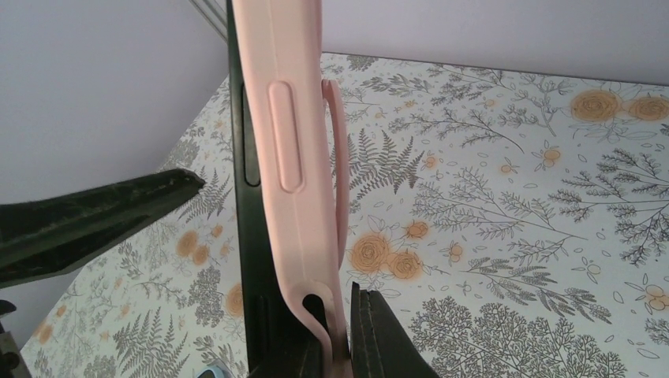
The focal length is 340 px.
| the upright pink phone case located at (293, 118) depth estimate | 0.053 m |
| farthest of the point at (198, 162) and the point at (455, 42) | The point at (198, 162) |
| the point at (254, 172) depth | 0.067 m |
